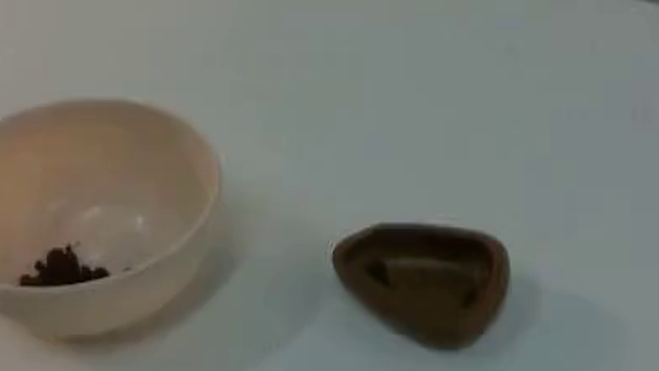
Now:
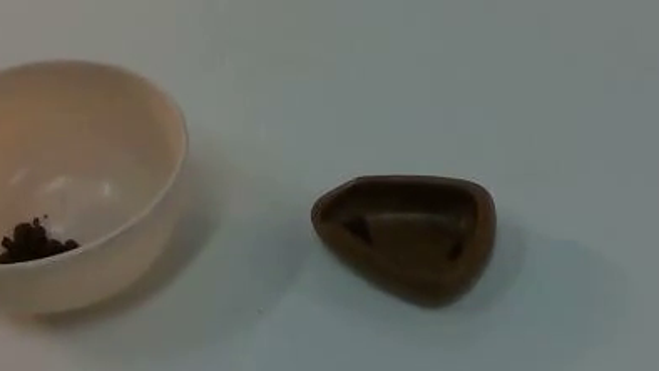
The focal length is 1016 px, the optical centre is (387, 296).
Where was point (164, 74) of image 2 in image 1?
[198, 114]
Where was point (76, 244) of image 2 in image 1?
[106, 272]
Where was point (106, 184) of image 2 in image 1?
[137, 216]
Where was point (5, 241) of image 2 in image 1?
[38, 264]
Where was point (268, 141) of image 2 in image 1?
[294, 183]
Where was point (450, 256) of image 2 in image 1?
[463, 303]
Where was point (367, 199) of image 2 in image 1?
[386, 245]
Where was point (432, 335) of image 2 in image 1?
out of view
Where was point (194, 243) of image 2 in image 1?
[219, 276]
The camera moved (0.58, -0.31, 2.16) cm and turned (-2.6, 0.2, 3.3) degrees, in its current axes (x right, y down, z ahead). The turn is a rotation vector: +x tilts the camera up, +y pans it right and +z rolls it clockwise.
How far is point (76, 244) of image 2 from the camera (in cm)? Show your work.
Same point in image 1: (106, 272)
Lens distortion: small
Corrected for the turn = (106, 272) rotated by (2.6, -0.2, -3.3) degrees = (99, 242)
Shift in x = 99 - 76 = 23 px
Pixels from centre = 99 - 387 = -288 px
Depth = (focal length · move right - pixels from centre · move ahead) / shift = (1016 · 0.58 - (-288) · 2.16) / 23 = (589.28 - (-622.08)) / 23 = 1211.36 / 23 = 52.7 cm
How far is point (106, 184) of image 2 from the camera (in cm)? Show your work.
Same point in image 1: (137, 216)
Lens distortion: small
Corrected for the turn = (137, 216) rotated by (2.6, -0.2, -3.3) degrees = (127, 184)
Shift in x = 127 - 106 = 21 px
Pixels from centre = 127 - 387 = -260 px
Depth = (focal length · move right - pixels from centre · move ahead) / shift = (1016 · 0.58 - (-260) · 2.16) / 21 = (589.28 - (-561.6)) / 21 = 1150.88 / 21 = 54.8 cm
